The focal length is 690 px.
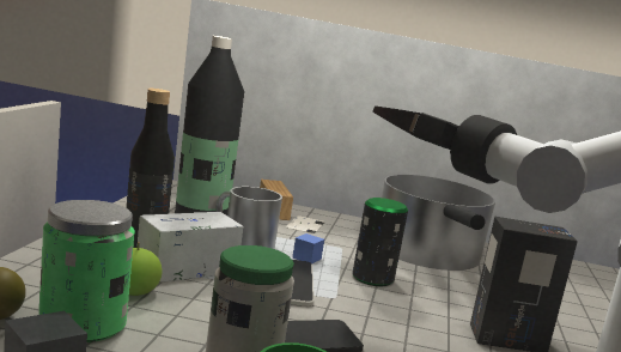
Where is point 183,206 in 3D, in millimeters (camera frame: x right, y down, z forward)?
(-203, 50, 1136)

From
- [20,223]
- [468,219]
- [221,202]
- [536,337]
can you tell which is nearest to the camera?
[536,337]

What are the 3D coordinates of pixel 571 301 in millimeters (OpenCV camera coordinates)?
(424, 203, 1078)

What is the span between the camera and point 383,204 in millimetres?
1013

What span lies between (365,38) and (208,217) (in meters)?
0.580

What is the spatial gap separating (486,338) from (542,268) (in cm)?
11.7

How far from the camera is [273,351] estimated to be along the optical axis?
587mm

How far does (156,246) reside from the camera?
3.008 feet

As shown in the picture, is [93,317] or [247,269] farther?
[93,317]

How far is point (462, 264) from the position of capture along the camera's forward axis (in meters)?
1.145

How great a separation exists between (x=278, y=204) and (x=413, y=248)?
0.245 metres

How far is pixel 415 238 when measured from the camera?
1.133 m

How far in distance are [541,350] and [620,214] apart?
614 millimetres

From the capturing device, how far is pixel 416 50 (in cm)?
137.8

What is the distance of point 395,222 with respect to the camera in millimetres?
996

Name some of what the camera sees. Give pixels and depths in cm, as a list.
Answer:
- jar (87, 265): 71.9 cm
- can (379, 241): 100.0 cm
- mug (254, 213): 104.9 cm

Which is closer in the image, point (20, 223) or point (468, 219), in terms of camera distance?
point (468, 219)

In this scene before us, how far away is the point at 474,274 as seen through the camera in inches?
44.72
